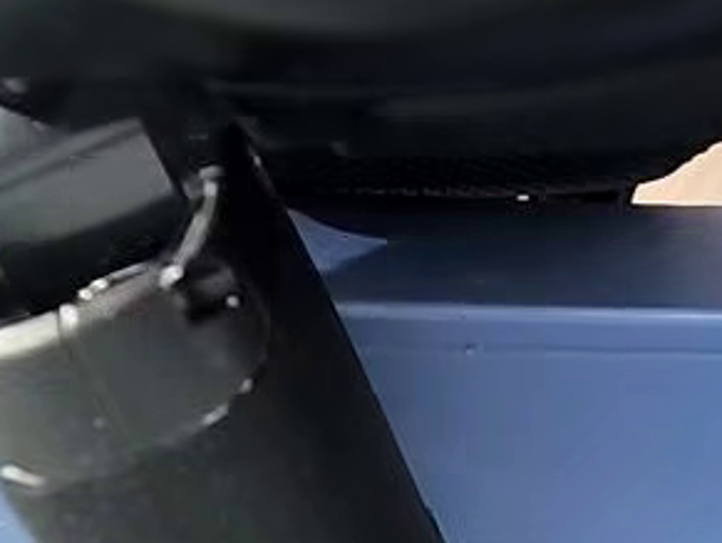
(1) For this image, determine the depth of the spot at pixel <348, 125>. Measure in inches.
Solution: 2.2 inches
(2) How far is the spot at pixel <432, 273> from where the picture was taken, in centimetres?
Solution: 8.0 centimetres
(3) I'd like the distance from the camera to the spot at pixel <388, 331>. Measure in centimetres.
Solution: 7.5 centimetres
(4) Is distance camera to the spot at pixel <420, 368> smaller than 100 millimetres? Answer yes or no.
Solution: Yes
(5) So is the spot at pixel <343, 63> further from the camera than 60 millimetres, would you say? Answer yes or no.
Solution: No
